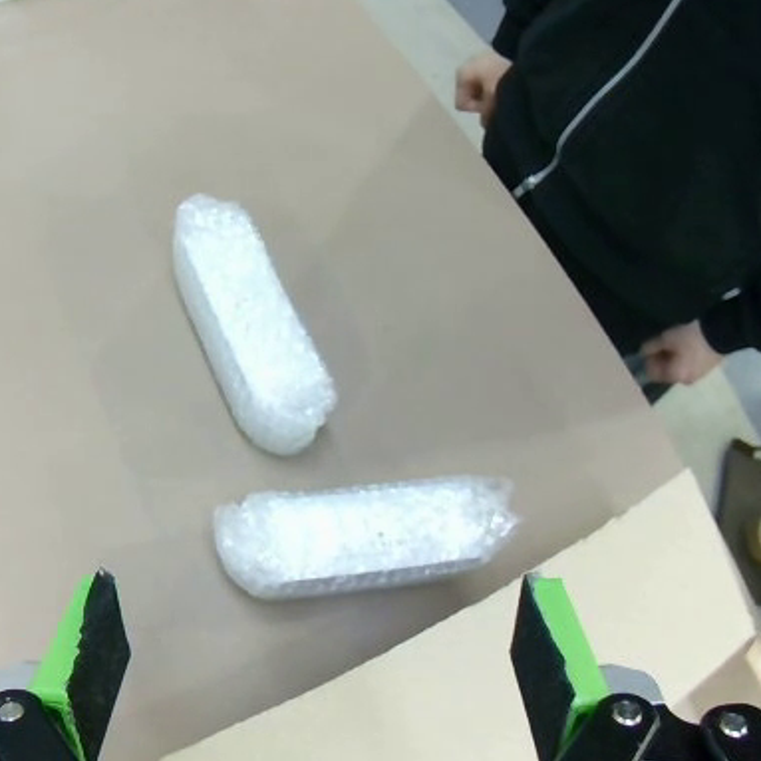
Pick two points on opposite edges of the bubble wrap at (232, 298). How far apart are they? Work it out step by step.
Real span ≈ 18.0 cm
Edge pixels: (185, 203), (306, 446)
Span in pixels = √((306 − 185)² + (446 − 203)²) = 271 px
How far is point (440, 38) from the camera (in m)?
1.911
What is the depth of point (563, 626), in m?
0.113
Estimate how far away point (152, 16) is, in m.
0.651
